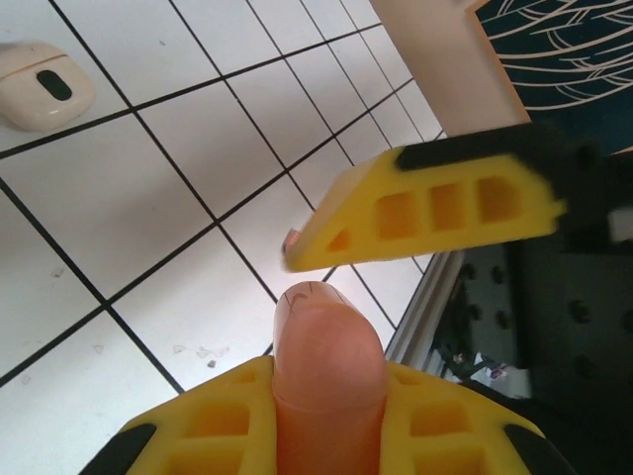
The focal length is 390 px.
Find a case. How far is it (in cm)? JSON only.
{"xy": [45, 85], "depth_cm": 22.0}
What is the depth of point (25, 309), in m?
0.203
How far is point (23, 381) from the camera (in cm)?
19.4
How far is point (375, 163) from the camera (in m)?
0.092
